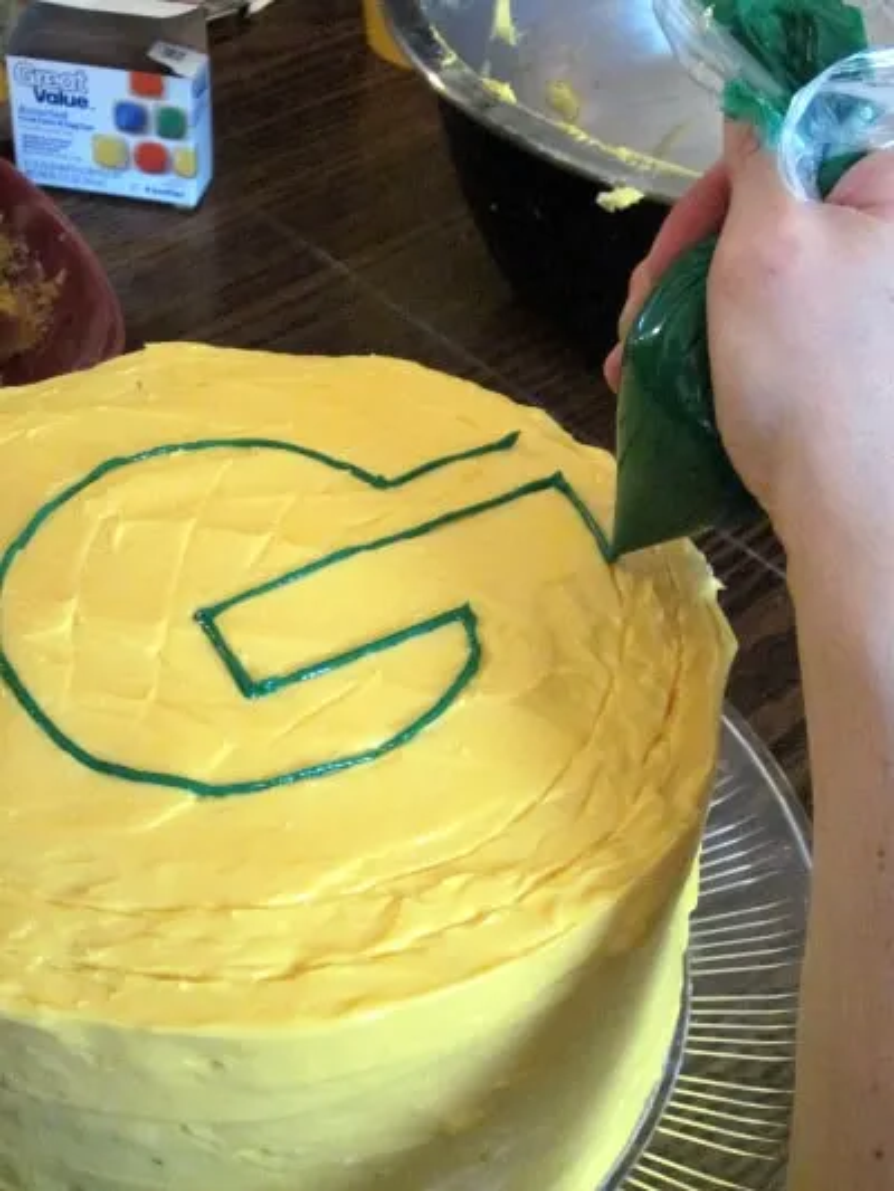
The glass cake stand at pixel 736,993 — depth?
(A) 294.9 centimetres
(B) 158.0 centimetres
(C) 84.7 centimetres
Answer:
(C) 84.7 centimetres
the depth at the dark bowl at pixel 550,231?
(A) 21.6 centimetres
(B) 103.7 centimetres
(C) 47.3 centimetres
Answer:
(B) 103.7 centimetres
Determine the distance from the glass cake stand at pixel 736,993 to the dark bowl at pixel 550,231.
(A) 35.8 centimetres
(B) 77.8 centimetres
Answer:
(A) 35.8 centimetres
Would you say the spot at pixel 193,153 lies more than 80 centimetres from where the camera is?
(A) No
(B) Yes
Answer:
(B) Yes
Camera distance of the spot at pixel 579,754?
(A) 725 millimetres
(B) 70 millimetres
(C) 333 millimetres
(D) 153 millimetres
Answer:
(A) 725 millimetres
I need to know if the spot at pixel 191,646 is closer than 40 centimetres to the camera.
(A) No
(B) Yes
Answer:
(A) No
